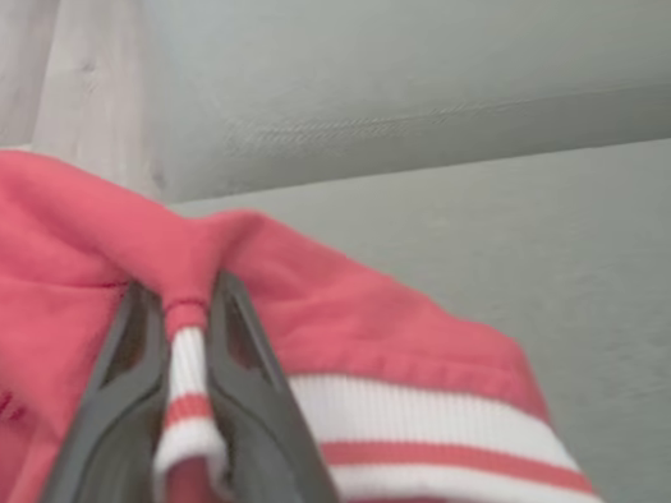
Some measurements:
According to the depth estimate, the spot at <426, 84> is 55.0 cm from the camera.
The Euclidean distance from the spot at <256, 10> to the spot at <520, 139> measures 29.5 cm.
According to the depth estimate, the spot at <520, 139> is 56.4 cm from the camera.
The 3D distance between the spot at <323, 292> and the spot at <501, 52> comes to 52.3 cm.
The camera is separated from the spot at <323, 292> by 11.3 cm.
